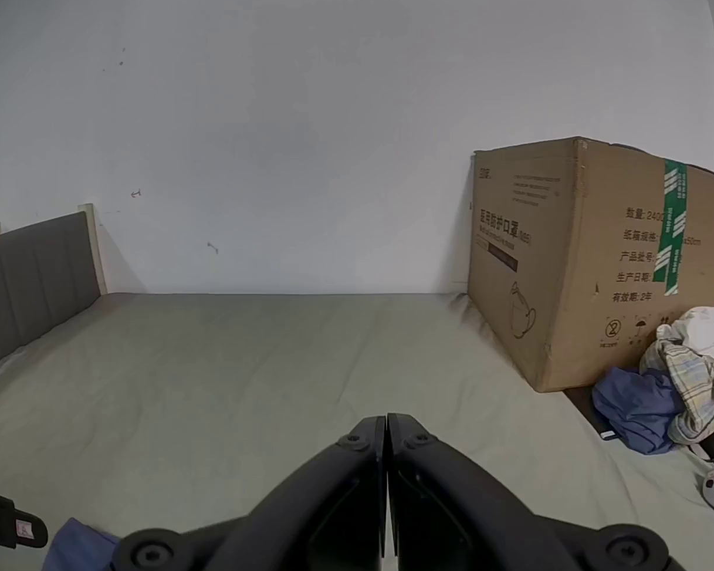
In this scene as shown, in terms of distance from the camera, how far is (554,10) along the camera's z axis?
792 mm

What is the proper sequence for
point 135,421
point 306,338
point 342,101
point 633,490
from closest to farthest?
point 633,490 < point 135,421 < point 306,338 < point 342,101

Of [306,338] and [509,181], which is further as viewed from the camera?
[306,338]

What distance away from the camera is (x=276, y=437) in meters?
0.515

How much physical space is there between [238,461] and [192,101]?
1139 mm

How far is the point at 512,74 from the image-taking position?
0.910m

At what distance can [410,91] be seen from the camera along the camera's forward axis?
96.1 cm

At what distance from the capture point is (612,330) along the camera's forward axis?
0.534 meters

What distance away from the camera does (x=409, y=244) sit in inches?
44.68

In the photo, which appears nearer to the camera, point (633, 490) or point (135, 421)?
point (633, 490)

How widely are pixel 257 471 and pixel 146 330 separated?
0.671m

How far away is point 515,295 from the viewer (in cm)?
72.6

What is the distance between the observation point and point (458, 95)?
955 mm

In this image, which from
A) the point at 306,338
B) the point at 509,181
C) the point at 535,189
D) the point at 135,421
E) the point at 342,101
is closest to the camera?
the point at 135,421

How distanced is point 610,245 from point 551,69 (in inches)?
33.14

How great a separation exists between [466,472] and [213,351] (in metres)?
0.821

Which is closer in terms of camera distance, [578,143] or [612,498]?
[612,498]

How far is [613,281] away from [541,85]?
2.721 feet

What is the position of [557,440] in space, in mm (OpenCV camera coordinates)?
(331, 268, 457)

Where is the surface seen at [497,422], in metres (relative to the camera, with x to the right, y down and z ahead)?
(0.243, 0.245, 0.522)

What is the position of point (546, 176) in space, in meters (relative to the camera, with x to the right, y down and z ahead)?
(0.366, -0.212, 0.556)

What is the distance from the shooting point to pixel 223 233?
114.4 cm

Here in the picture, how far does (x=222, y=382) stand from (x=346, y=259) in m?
0.632
